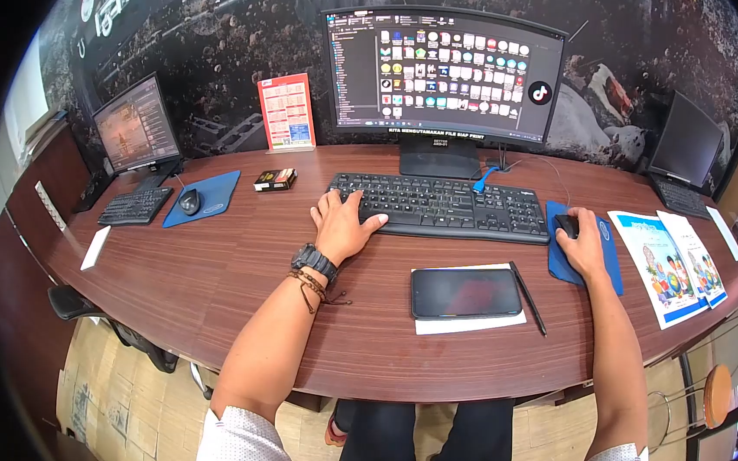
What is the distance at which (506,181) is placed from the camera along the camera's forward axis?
1.769 ft

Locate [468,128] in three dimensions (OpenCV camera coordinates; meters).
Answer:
(0.215, -0.227, 0.527)

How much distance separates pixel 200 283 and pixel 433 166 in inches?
21.31

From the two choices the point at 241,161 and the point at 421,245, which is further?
the point at 241,161

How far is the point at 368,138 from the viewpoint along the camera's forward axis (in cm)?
71.9

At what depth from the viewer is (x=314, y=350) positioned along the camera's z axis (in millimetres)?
329

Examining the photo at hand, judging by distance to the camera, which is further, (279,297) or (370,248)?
(370,248)

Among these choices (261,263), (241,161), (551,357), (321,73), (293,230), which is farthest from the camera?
(241,161)

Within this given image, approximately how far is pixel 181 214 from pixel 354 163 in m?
0.461

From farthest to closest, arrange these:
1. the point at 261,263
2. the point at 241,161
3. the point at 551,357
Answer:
1. the point at 241,161
2. the point at 261,263
3. the point at 551,357

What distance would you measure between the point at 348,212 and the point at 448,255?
0.173m

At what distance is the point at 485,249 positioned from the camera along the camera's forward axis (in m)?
0.415

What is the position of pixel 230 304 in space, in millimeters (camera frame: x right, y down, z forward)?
(-232, 121, 388)

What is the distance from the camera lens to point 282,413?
85.0cm

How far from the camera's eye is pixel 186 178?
2.256 feet

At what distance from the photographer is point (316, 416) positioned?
0.854 m

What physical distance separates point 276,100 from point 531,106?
0.642 meters

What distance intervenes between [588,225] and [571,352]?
0.220 meters

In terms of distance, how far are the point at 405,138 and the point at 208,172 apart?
593mm

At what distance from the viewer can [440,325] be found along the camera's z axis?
0.334 metres

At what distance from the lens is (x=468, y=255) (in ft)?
1.360

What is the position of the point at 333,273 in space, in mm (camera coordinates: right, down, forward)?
(-48, 58, 358)

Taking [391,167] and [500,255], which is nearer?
[500,255]
